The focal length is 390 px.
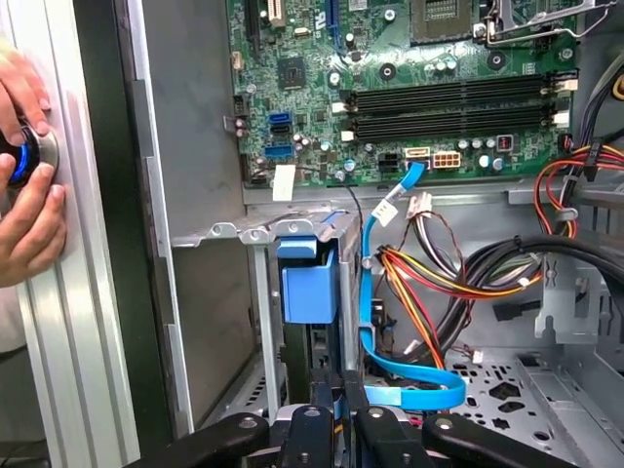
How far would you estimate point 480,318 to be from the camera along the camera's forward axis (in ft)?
1.040

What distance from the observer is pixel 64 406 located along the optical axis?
0.416 metres

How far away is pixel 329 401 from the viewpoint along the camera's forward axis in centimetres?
13.3

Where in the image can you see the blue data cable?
(410, 395)

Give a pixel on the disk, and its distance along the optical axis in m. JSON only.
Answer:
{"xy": [307, 284], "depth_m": 0.174}

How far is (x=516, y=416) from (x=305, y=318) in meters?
0.169

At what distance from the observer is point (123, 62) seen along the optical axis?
0.158 metres

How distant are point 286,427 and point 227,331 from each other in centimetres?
18.2

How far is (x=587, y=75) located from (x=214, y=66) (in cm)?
26.5

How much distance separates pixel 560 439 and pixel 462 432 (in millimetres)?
170

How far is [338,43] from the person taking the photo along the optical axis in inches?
11.02

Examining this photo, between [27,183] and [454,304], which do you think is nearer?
[454,304]

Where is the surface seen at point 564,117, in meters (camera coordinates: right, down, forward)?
(0.164, -0.079, 0.248)

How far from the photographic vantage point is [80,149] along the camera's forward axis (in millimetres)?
362

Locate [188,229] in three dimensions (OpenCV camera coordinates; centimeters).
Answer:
(-7.8, -0.6, 24.3)

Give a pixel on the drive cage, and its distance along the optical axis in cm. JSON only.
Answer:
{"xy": [255, 234], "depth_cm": 17.6}

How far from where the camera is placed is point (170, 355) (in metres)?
0.182

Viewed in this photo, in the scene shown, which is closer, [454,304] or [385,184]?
[454,304]

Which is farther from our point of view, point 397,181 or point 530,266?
point 397,181

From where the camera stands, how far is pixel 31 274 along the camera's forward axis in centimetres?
37.9
